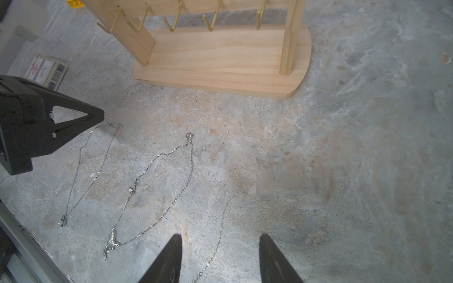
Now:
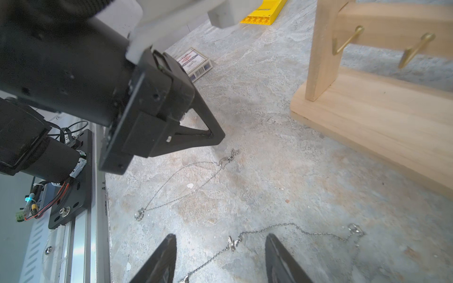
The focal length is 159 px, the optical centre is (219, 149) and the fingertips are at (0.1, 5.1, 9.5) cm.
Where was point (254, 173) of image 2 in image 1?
[131, 138]
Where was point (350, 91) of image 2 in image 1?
[164, 47]
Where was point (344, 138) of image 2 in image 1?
[170, 83]
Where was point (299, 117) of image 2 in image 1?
[143, 81]
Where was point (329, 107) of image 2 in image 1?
[156, 65]
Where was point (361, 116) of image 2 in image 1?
[174, 63]
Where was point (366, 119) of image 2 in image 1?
[176, 64]
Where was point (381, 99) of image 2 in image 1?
[180, 45]
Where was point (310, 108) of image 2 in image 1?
[146, 71]
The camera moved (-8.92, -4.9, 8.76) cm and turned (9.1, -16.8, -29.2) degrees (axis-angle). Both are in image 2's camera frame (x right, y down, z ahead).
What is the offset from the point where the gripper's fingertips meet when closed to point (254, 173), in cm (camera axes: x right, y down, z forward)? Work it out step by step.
Match in image 1: (131, 138)
Lens distortion: small
With the camera's turn undone = (131, 138) rotated by (-9.1, 16.8, 29.2) degrees = (192, 136)
Shift in x = 192 − 254 = -62 px
Pixels from centre = 192 − 219 = -27 px
Depth = (focal length × move right − pixels from centre × move ahead) / shift = (159 × (-8.92) − (-27) × 8.76) / (-62) = (-1418.28 − (-236.52)) / (-62) = -1181.76 / (-62) = 19.1 cm
Right of the camera ≈ 4.2 cm
Down from the camera ≈ 2.7 cm
From the fingertips = (right, down, depth) − fingertips = (4.2, 2.7, 19.1) − (0.1, 5.1, 9.5) = (4.1, -2.4, 9.6) cm
Between the fingers? no
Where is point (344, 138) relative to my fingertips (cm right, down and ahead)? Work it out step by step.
Match in image 1: (170, 83)
Lens distortion: small
With the camera's turn undone = (170, 83) rotated by (-9.1, 16.8, 29.2) degrees = (247, 108)
Shift in x = 247 − 344 = -97 px
Pixels from centre = 247 − 219 = 28 px
Depth = (focal length × move right − pixels from centre × move ahead) / shift = (159 × (-8.92) − 28 × 8.76) / (-97) = (-1418.28 − 245.28) / (-97) = -1663.56 / (-97) = 17.2 cm
Right of the camera = (x − centre x) × depth / focal length = (344 − 219) × 17.2 / 159 = 13.5 cm
Down from the camera = (y − centre y) × depth / focal length = (138 − 149) × 17.2 / 159 = -1.2 cm
From the fingertips = (right, down, depth) − fingertips = (13.5, -1.2, 17.2) − (0.1, 5.1, 9.5) = (13.4, -6.3, 7.7) cm
Between the fingers? no
